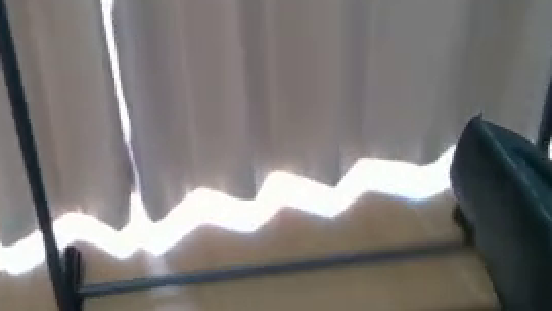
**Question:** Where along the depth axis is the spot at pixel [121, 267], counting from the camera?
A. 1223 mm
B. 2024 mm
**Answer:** A

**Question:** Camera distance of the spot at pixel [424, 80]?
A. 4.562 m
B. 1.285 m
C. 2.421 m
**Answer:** B

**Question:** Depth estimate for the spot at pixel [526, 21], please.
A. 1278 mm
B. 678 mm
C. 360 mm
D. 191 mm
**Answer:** A

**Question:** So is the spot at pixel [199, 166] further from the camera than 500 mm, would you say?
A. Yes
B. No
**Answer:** A

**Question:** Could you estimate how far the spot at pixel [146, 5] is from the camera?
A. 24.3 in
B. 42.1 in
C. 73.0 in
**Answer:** B

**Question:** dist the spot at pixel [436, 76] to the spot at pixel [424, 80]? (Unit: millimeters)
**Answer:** 24 mm

